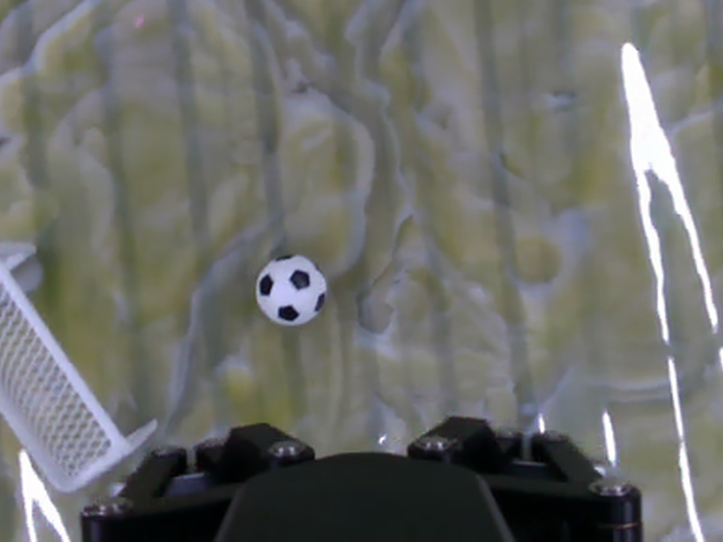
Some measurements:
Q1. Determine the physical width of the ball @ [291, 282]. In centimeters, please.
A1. 3.4cm.

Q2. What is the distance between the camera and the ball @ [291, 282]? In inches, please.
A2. 16.2in.

